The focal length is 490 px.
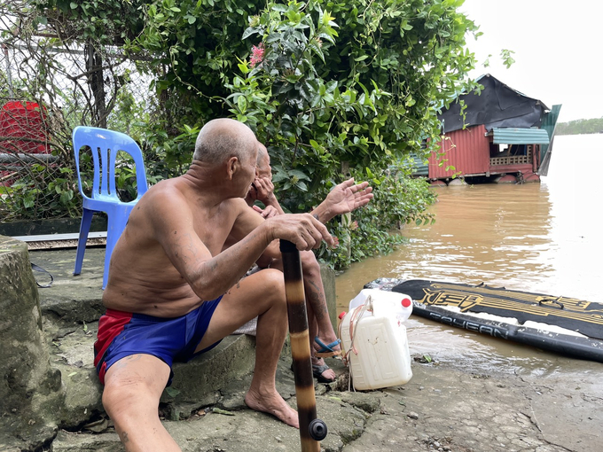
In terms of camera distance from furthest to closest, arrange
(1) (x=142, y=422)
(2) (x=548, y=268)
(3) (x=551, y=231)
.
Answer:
(3) (x=551, y=231) → (2) (x=548, y=268) → (1) (x=142, y=422)

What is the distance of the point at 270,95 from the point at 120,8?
7.34 feet

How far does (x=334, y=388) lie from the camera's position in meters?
2.86

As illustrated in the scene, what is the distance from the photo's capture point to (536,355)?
12.4 feet

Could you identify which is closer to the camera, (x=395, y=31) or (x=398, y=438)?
(x=398, y=438)

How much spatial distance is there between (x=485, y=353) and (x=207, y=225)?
277 centimetres

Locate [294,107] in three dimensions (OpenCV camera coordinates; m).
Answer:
(-0.05, -0.92, 3.79)

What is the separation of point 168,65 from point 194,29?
647 mm

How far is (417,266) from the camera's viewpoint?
655 centimetres

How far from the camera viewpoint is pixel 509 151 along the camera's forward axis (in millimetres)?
20094

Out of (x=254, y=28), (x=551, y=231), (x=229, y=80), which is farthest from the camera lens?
(x=551, y=231)

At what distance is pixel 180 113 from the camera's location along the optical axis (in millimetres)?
4965

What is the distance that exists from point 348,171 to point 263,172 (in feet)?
7.02

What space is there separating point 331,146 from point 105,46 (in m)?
2.72

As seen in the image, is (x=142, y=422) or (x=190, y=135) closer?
(x=142, y=422)

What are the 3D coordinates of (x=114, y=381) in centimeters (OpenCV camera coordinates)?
(-65, 54, 171)

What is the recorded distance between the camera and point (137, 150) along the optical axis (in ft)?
12.6

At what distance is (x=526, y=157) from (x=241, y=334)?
67.6ft

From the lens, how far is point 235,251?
1.64m

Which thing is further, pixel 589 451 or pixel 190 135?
pixel 190 135

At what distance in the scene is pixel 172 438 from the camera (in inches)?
68.7

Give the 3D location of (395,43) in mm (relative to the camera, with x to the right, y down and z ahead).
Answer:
(900, -1737, 4656)

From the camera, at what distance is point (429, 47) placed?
4.66m
